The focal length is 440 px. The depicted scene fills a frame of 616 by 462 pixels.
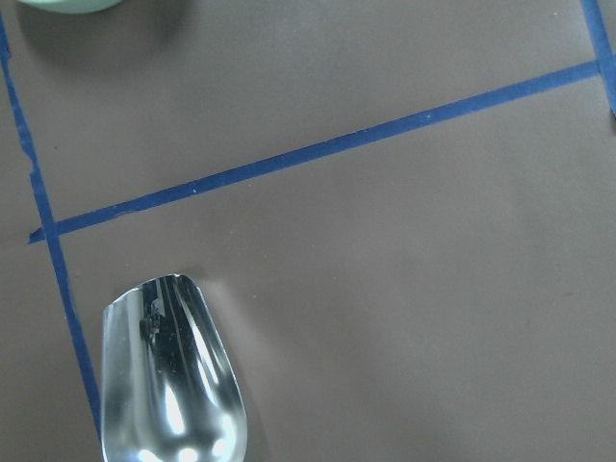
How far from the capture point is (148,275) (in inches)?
12.75

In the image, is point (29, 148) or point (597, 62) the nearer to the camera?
point (597, 62)

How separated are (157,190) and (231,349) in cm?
12.7

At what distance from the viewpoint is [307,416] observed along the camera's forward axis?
1.031 ft

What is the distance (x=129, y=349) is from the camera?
0.998ft

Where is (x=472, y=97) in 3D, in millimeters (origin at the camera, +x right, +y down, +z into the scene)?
(109, -89, 299)

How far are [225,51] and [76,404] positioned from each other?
0.924 ft

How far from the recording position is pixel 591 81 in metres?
0.292

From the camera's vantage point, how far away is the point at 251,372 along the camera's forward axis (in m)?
0.318

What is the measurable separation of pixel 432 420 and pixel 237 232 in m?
0.188

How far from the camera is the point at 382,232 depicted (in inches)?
12.07

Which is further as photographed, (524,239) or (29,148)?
(29,148)

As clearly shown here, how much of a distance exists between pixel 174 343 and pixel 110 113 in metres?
0.171

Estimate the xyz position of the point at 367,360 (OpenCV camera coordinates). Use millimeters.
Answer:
(40, 91, 310)

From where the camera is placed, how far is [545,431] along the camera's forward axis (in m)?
0.299

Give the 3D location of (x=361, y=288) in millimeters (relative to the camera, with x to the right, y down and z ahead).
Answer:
(36, 41, 309)

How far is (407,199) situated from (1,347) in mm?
322

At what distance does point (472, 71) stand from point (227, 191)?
0.609ft

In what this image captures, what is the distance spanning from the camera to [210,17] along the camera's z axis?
31.5 centimetres

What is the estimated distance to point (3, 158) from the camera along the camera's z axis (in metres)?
0.332

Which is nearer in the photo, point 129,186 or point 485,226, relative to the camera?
point 485,226
